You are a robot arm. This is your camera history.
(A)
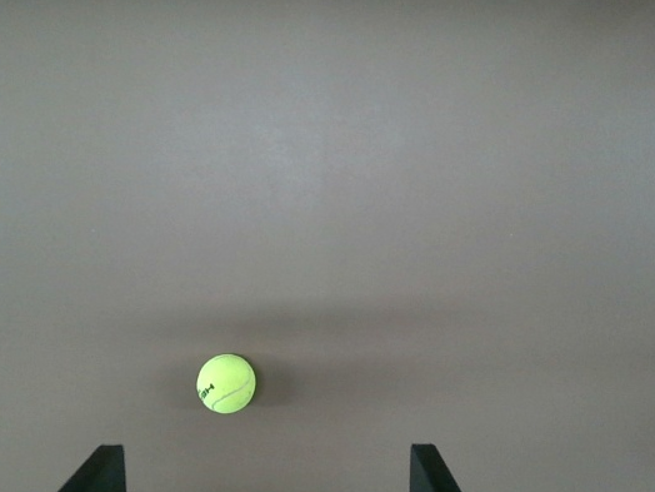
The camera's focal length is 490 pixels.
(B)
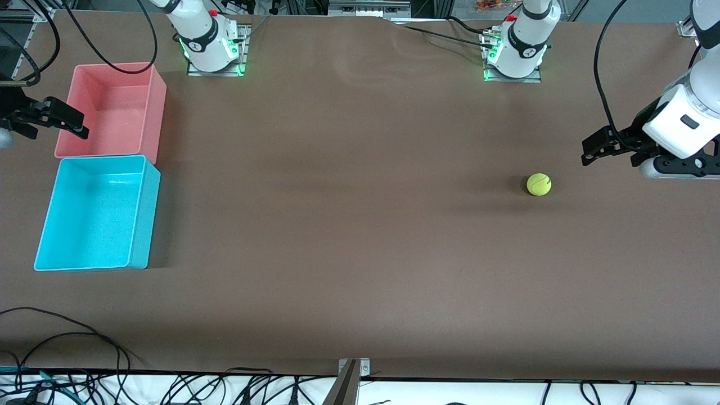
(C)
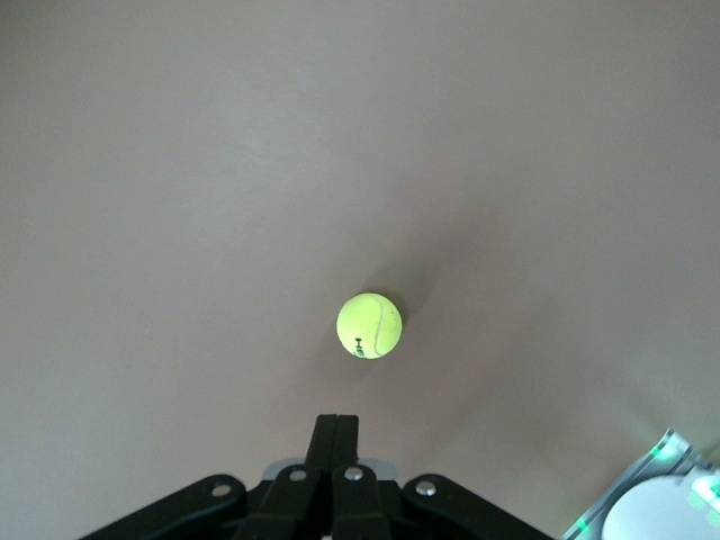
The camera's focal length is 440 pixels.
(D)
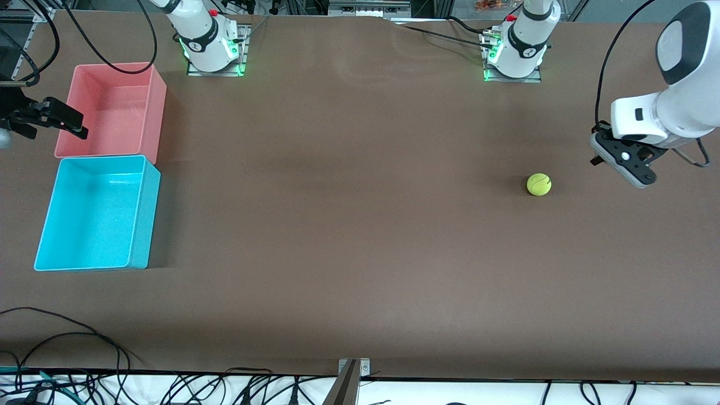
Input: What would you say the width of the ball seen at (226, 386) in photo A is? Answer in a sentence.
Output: Width-wise, the ball seen at (226, 386) in photo A comes in at 66 millimetres.
